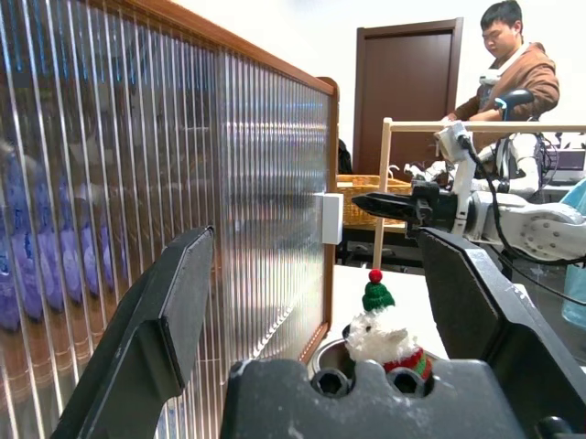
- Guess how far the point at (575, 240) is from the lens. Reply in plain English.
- It's roughly 33.6 cm from the lens.
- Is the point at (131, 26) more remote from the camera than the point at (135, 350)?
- yes
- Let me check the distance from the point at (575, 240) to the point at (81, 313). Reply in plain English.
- I'd say 40.9 cm.
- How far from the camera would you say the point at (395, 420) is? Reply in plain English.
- Somewhere near 5.4 cm.
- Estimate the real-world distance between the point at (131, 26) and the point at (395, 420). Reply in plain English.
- I'd say 19.3 cm.
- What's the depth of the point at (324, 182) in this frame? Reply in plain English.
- About 44.4 cm from the camera.
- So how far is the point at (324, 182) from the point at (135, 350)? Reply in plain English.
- Close to 39.2 cm.
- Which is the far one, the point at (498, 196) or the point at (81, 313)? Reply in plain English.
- It would be the point at (498, 196).
